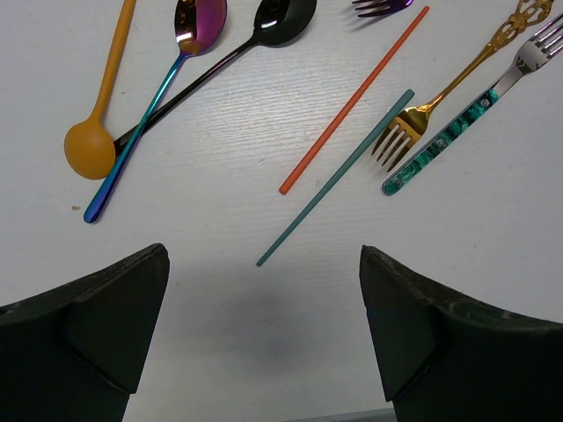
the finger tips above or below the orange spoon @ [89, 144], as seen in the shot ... below
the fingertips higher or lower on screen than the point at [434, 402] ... higher
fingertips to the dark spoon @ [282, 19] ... 19.5 cm
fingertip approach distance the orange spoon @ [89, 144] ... 12.7 cm
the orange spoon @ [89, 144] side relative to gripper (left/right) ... left
